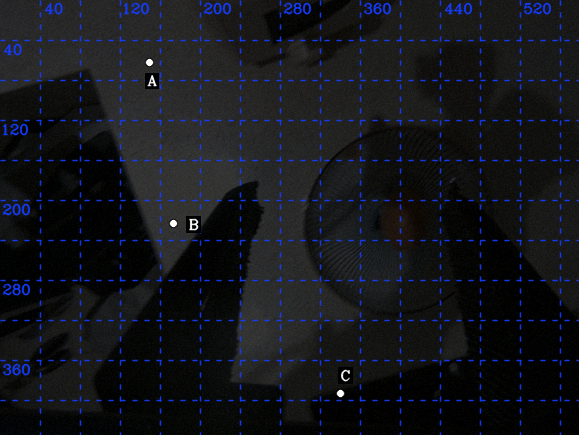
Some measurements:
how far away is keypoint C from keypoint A 38.9 cm
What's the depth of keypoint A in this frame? 36.7 cm
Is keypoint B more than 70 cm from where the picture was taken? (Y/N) N
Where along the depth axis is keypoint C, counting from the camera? 43.6 cm
